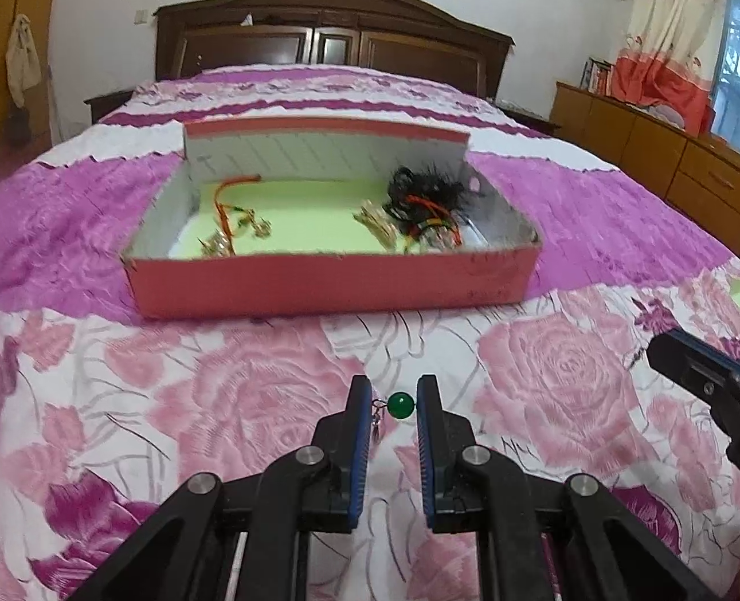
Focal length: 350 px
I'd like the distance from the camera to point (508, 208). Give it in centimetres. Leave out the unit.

27.6

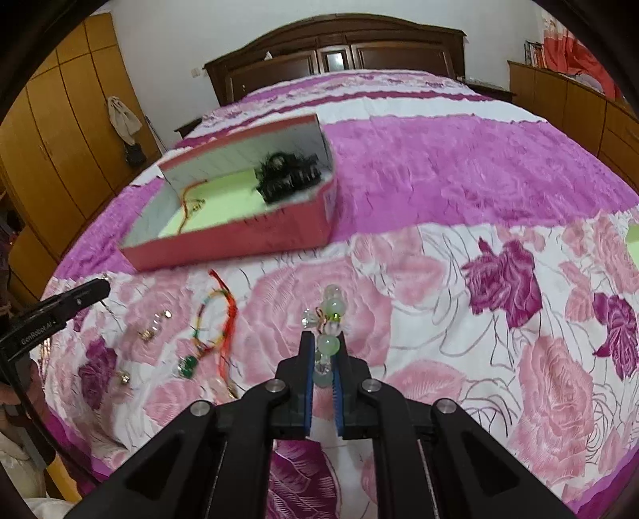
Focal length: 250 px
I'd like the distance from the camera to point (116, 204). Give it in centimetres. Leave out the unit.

53.8

